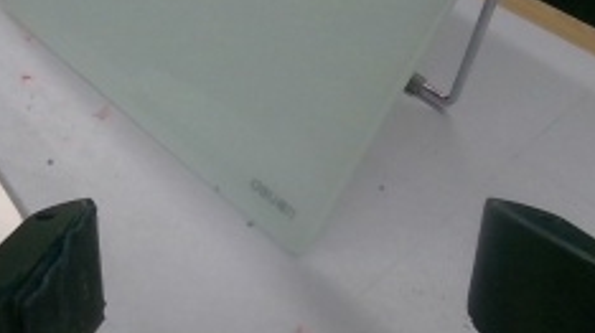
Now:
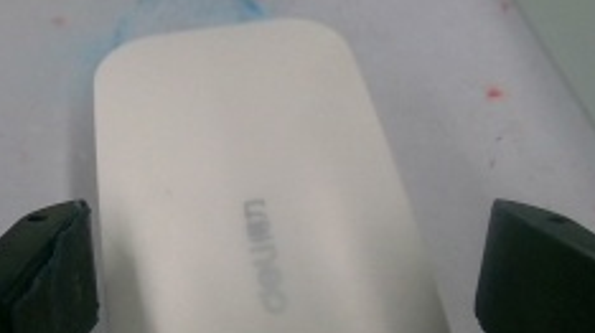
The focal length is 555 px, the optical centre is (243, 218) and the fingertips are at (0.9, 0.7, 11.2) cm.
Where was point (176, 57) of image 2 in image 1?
out of view
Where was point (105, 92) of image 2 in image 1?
out of view
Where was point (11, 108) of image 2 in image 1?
out of view
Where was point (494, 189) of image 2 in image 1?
[32, 119]
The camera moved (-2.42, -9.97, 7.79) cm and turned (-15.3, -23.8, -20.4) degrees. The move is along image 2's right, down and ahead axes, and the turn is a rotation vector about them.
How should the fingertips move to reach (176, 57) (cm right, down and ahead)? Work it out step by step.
In image 1: out of view, so can't triangulate
Depth ≈ 12.2 cm
Right of the camera = (x - centre x) · depth / focal length = (176 - 243) · 12.2 / 555 = -1.5 cm
Down from the camera = (y - centre y) · depth / focal length = (57 - 218) · 12.2 / 555 = -3.5 cm
Offset = (right, down, depth) - fingertips = (-1.5, -3.5, 12.2) - (0.9, 0.7, 11.2) = (-2.4, -4.2, 1.0) cm
Between the fingers? no
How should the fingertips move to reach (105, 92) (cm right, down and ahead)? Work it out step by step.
In image 1: out of view, so can't triangulate
Depth ≈ 11.7 cm
Right of the camera = (x - centre x) · depth / focal length = (105 - 243) · 11.7 / 555 = -2.9 cm
Down from the camera = (y - centre y) · depth / focal length = (92 - 218) · 11.7 / 555 = -2.7 cm
Offset = (right, down, depth) - fingertips = (-2.9, -2.7, 11.7) - (0.9, 0.7, 11.2) = (-3.8, -3.4, 0.5) cm
Between the fingers? no
